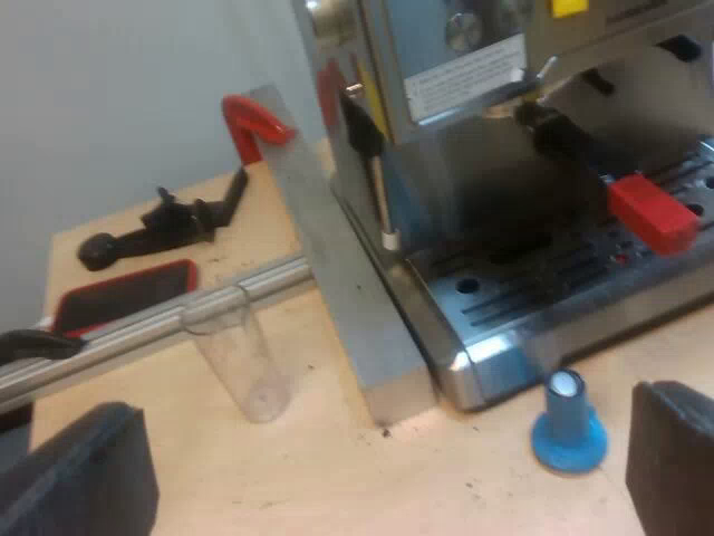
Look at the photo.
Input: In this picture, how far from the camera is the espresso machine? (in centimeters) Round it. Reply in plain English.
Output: 36 centimeters from the camera.
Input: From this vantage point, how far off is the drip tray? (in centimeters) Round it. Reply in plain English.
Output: The camera is 51 centimeters from the drip tray.
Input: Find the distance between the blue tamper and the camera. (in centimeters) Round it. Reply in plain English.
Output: I'd say 44 centimeters.
